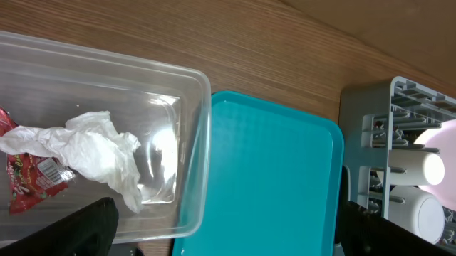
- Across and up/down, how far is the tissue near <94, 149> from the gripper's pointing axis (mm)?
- 153 millimeters to the left, then 64 millimeters down
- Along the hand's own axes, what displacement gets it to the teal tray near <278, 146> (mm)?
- 89 millimeters to the right, then 141 millimeters down, then 293 millimeters forward
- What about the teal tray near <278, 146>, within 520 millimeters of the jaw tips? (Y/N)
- Y
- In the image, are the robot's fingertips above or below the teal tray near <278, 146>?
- Below
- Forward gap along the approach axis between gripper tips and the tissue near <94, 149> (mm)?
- Approx. 153 millimeters
